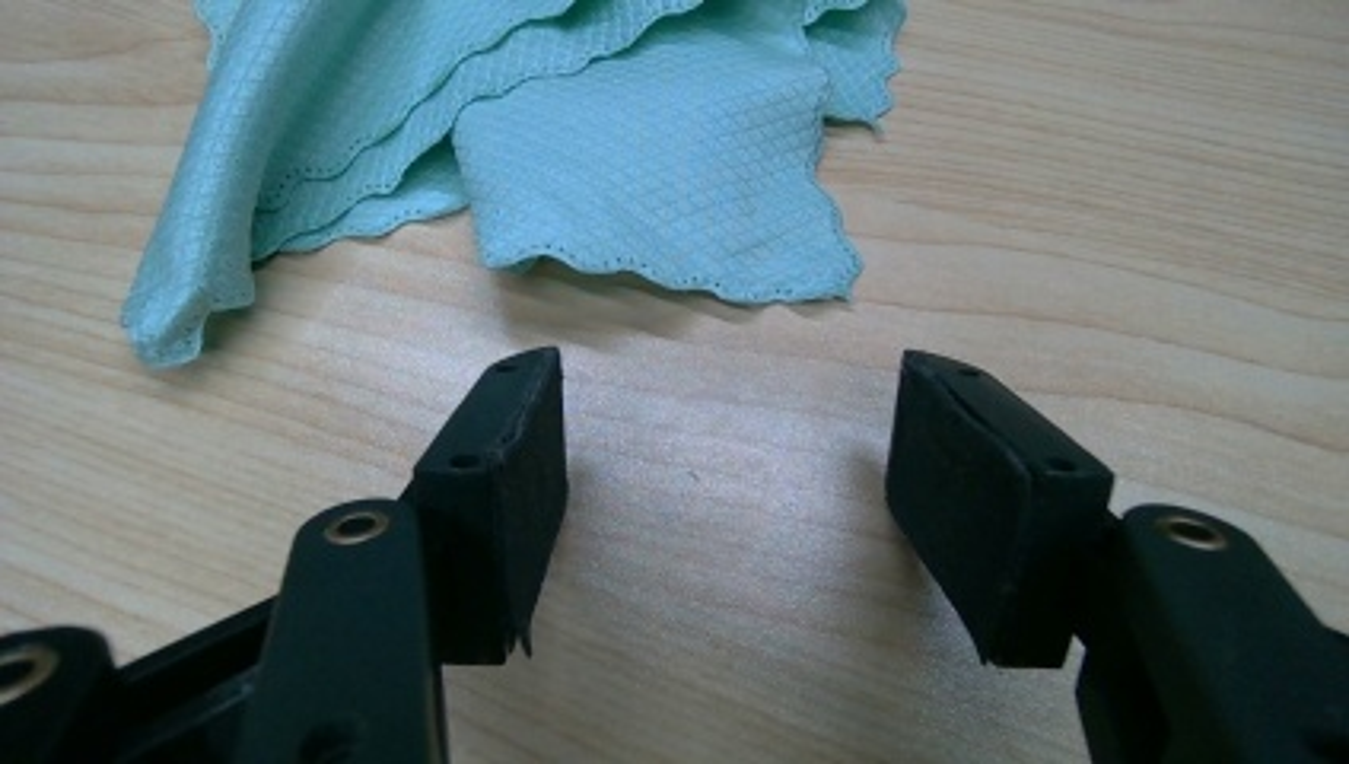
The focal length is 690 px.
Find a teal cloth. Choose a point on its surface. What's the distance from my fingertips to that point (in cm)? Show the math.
Where the fingertips would meet: pixel (728, 422), depth ≈ 11.2 cm
Teal cloth: pixel (612, 119), depth ≈ 13.1 cm
Ahead = object depth − fingertip depth = 13.1 − 11.2 = 1.9 cm
Right of the fingertips ≈ -2.0 cm
Down from the fingertips ≈ -5.6 cm
Straight-line distance = √(ahead² + right² + down²) = √(1.9² + (-2.0)² + (-5.6)²) = 6.2 cm
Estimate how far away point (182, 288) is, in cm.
10.9
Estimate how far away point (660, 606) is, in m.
0.10
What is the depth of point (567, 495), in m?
0.11
